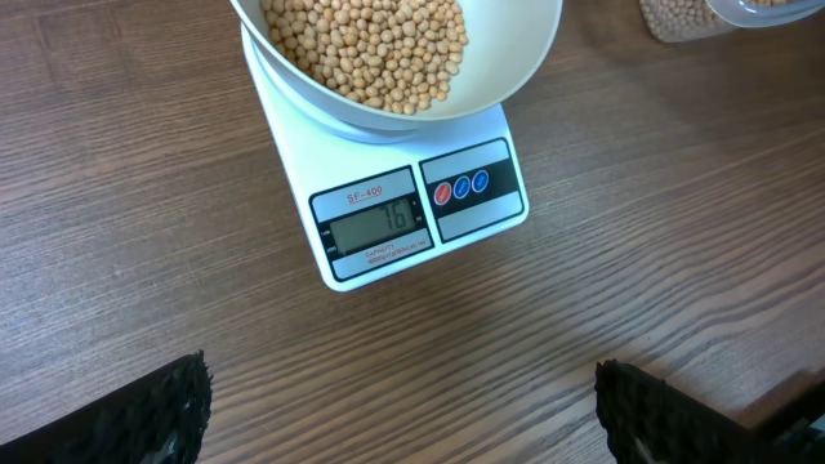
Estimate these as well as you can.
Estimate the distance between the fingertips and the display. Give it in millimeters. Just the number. 170
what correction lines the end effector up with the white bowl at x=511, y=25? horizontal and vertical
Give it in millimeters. right 55 and up 74
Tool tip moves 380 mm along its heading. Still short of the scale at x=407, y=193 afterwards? no
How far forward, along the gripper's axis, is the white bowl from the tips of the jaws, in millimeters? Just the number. 192
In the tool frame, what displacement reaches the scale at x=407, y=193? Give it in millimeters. left 4, down 22 and forward 178
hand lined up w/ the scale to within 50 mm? yes
